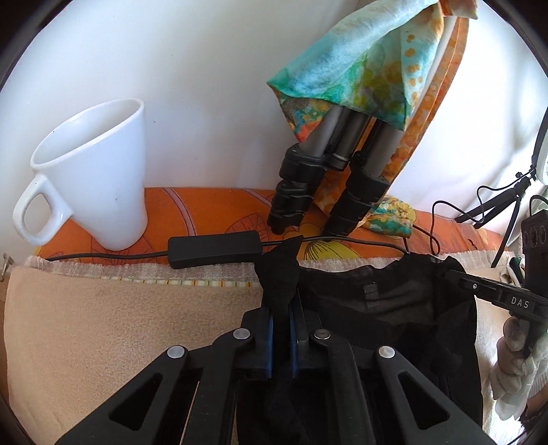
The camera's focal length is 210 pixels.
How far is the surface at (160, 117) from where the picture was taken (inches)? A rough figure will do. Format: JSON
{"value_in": 5}

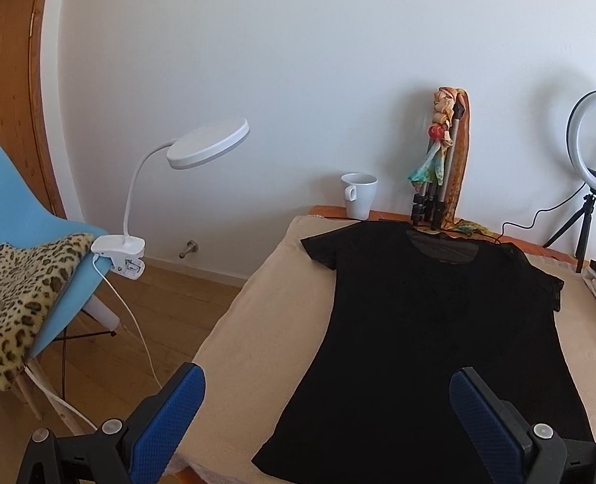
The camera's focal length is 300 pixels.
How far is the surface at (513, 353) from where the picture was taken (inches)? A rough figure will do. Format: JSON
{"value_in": 12}

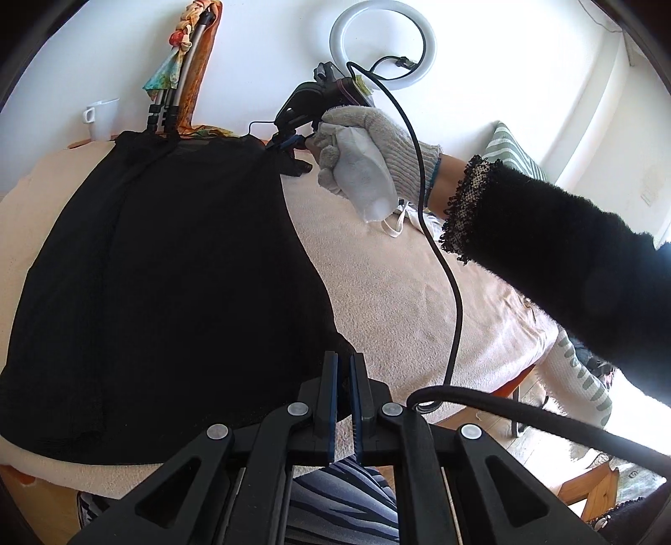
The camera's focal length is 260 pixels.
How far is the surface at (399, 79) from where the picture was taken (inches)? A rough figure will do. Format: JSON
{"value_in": 17}

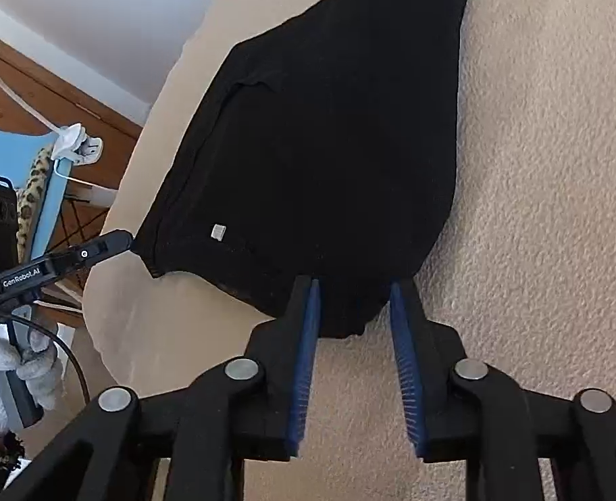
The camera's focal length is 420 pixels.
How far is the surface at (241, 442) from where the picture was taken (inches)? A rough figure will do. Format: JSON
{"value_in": 3}

